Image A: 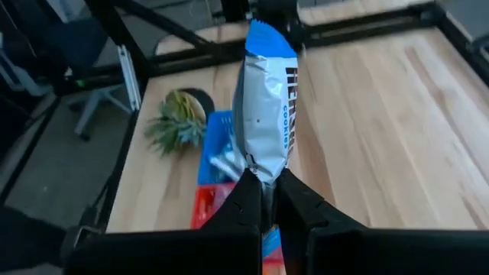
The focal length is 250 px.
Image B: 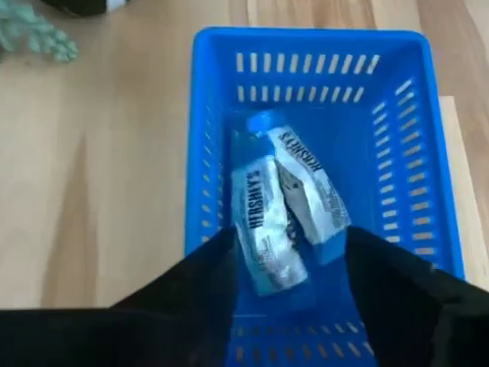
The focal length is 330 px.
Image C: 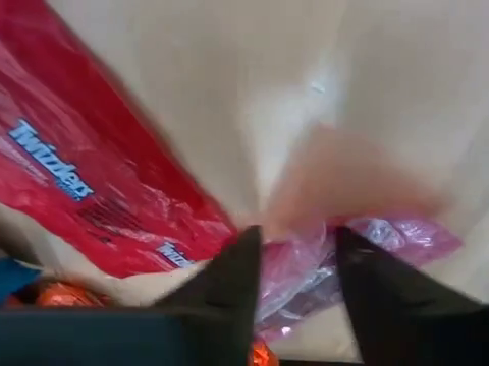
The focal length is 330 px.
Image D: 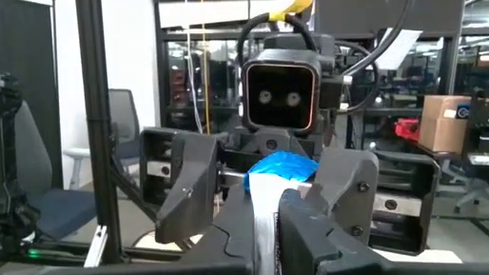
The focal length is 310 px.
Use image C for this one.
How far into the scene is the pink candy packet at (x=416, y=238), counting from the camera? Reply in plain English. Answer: The depth of the pink candy packet at (x=416, y=238) is 115 mm.
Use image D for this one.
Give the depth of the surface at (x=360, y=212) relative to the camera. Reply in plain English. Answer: The camera's distance to the surface at (x=360, y=212) comes out to 159 mm.
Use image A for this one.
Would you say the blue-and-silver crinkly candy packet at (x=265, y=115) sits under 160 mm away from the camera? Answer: yep
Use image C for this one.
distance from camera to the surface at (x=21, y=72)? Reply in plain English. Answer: The scene depth at the surface at (x=21, y=72) is 82 mm.
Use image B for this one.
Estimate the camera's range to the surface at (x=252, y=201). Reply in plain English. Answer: By my estimate, the surface at (x=252, y=201) is 177 mm from the camera.
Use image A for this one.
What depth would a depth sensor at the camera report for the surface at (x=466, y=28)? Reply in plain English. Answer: The surface at (x=466, y=28) is at a depth of 530 mm.
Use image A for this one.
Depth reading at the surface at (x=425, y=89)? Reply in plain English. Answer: Measured from the camera, the surface at (x=425, y=89) is 484 mm away.
